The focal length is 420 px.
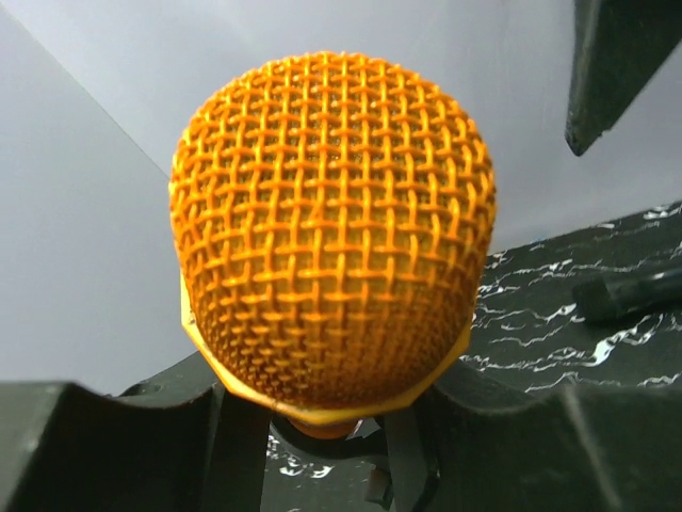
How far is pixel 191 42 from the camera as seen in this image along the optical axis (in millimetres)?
484

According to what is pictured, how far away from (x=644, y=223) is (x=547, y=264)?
11.7 cm

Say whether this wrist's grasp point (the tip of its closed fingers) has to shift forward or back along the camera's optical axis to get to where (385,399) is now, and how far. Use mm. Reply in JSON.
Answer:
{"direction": "back", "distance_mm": 82}

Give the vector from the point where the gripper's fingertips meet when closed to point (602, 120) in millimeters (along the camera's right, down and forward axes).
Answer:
(108, -73, 13)

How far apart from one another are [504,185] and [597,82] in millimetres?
417

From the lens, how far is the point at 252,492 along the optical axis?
91 mm

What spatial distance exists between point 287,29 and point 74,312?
39.5cm

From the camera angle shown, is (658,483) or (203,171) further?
(203,171)

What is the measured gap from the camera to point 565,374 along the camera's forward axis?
436mm

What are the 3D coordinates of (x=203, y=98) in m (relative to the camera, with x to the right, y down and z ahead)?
(-0.166, -0.205, 0.531)

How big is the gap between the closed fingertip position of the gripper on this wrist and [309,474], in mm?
449

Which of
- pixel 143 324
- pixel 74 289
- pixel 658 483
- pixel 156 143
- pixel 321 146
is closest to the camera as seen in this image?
pixel 658 483

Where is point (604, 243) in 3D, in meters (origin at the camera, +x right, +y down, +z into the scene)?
(0.334, -0.019, 0.509)

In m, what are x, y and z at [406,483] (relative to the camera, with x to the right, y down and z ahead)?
(0.015, 0.045, 0.083)

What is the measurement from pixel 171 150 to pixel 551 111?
498 mm

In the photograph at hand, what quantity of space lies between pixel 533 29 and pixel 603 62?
335 mm

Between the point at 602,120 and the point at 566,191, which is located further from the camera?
the point at 566,191

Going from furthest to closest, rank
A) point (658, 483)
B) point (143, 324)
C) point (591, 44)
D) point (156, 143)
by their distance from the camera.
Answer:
point (156, 143) → point (143, 324) → point (591, 44) → point (658, 483)

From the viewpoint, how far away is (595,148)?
0.49m

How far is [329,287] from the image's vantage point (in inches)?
2.02

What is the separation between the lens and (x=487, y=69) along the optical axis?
1.507 feet

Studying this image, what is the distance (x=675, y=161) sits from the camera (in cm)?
48.8

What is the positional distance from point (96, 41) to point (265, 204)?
586mm

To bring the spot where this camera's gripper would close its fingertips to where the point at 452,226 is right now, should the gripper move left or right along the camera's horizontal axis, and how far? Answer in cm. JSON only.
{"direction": "right", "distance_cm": 1.7}

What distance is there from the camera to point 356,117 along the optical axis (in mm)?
56

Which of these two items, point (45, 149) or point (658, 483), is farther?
point (45, 149)

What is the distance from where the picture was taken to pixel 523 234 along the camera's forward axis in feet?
1.90
